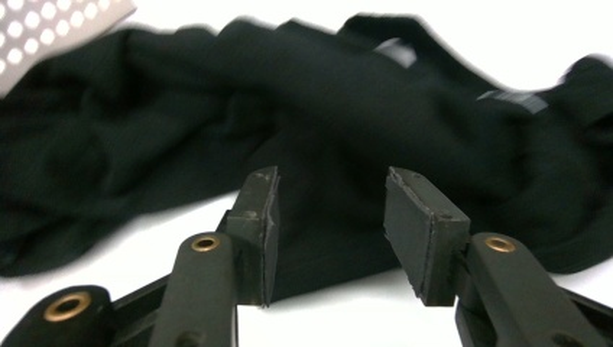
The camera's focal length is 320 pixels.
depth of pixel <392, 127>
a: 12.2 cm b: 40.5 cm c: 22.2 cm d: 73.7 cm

a: 12.2 cm

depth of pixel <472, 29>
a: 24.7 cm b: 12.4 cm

a: 24.7 cm

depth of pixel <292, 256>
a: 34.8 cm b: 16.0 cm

b: 16.0 cm

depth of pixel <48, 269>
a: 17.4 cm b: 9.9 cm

a: 17.4 cm

